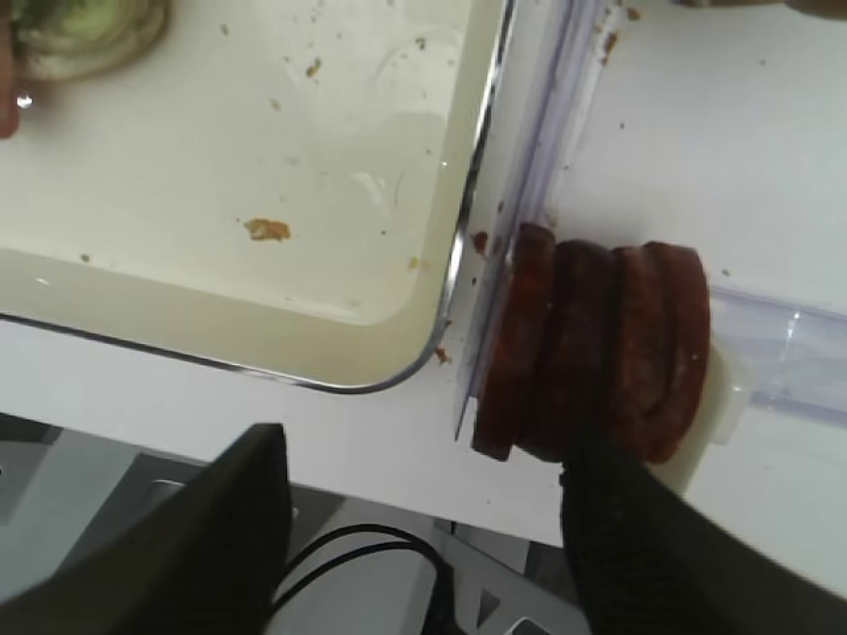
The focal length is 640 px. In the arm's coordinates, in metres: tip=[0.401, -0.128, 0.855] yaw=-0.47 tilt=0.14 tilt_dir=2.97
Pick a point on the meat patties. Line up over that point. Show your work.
Meat patties: pixel (596, 349)
Spot straight below the gripper: (464, 290)
Error right in the picture ≈ 0.033 m
Error up in the picture ≈ 0.011 m, ignoring height (the point only appears below the landing spot because of the viewpoint)
Picture right, in the arm's axes = (cos(yaw), sin(yaw)) = (cos(-0.47), sin(-0.47)) = (0.892, -0.453)
Picture up, in the arm's axes = (-sin(yaw), cos(yaw)) = (0.453, 0.892)
Move = error right × picture right + error up × picture up = 0.033 × (0.892, -0.453) + 0.011 × (0.453, 0.892) = (0.034, -0.005) m
Goal = tip + move = (0.401, -0.128) + (0.034, -0.005) = (0.435, -0.133) m
Length of the move = √(0.034² + (-0.005)²) = 0.034 m
Lined up before moving (within 0.02 m)? 0.034 ≥ 0.02, so no
